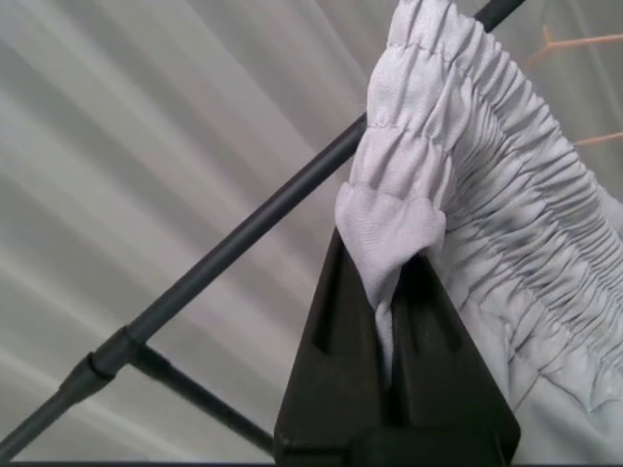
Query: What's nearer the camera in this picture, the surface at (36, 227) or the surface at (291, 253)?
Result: the surface at (36, 227)
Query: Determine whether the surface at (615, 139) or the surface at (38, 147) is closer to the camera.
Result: the surface at (38, 147)
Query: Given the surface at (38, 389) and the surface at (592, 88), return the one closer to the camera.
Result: the surface at (38, 389)
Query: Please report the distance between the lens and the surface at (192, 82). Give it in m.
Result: 0.925 m
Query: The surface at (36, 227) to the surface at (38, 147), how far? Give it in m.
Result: 0.169 m
